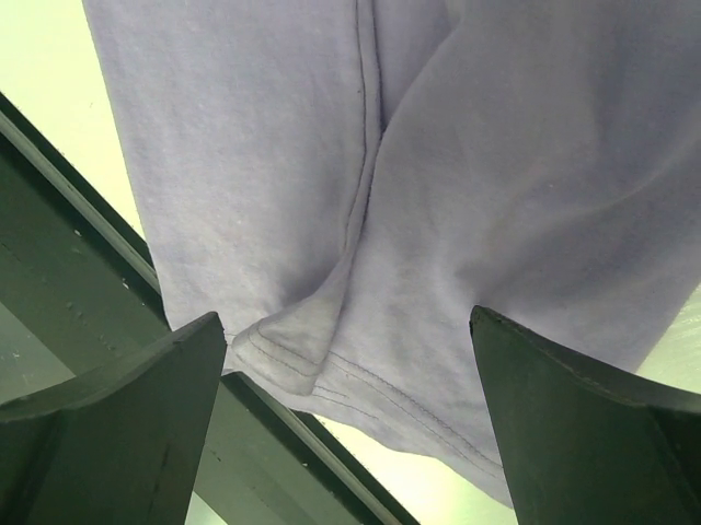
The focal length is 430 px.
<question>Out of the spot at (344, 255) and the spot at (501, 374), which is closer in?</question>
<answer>The spot at (501, 374).</answer>
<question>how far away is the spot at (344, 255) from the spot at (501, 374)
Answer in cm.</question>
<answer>7.1 centimetres.</answer>
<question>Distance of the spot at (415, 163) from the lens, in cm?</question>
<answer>13.8 centimetres.</answer>
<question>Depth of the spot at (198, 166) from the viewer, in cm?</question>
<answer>17.7 centimetres.</answer>
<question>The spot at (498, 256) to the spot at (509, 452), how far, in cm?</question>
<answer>6.0 centimetres.</answer>
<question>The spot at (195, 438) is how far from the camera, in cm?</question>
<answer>12.1 centimetres.</answer>
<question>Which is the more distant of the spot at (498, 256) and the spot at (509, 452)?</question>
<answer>The spot at (498, 256).</answer>
